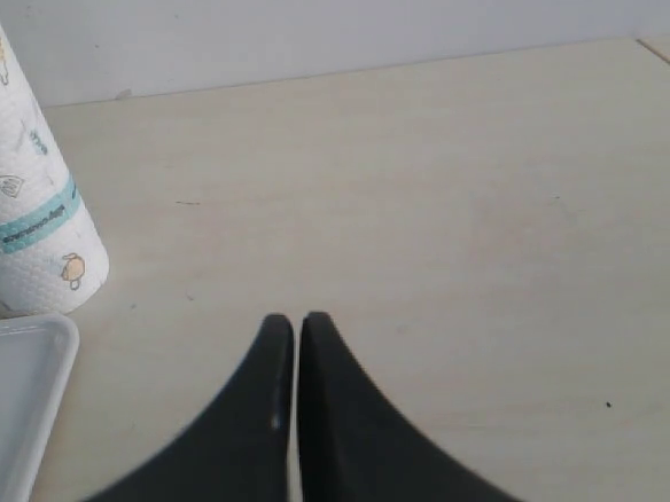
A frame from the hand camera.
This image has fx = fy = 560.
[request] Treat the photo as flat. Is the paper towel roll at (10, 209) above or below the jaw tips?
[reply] Above.
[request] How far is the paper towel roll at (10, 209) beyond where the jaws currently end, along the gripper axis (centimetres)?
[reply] 22.0 cm.
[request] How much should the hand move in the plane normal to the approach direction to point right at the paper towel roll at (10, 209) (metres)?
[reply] 0.171 m left / 0.051 m down.
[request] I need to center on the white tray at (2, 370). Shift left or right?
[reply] Left.
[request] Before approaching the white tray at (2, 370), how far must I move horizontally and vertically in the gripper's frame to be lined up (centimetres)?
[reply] 18.6 cm left / 15.5 cm down.
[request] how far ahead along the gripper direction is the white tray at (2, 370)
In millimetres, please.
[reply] 203 mm.
